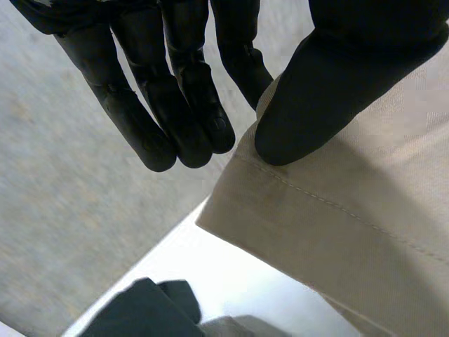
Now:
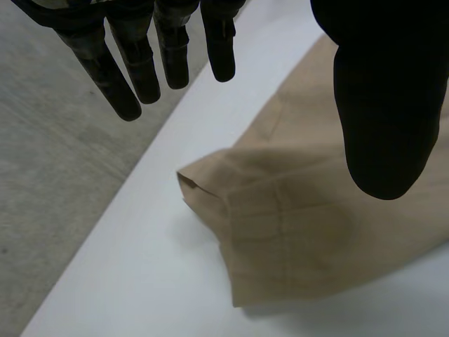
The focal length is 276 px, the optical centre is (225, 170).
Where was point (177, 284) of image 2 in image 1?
[266, 266]
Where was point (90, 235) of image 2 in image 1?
[195, 211]
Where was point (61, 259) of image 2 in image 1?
[171, 222]
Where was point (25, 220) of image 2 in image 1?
[158, 187]
